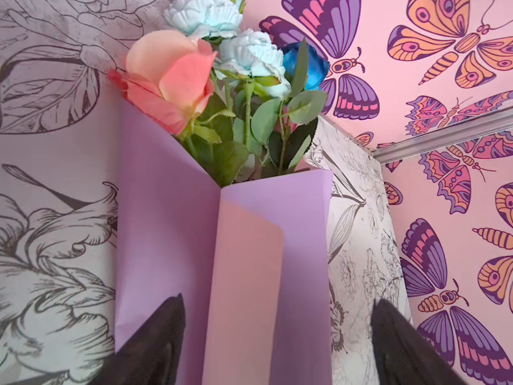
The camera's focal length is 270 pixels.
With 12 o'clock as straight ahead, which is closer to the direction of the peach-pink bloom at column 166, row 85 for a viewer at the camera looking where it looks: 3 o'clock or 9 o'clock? 9 o'clock
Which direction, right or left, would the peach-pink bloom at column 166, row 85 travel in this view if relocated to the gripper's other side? right
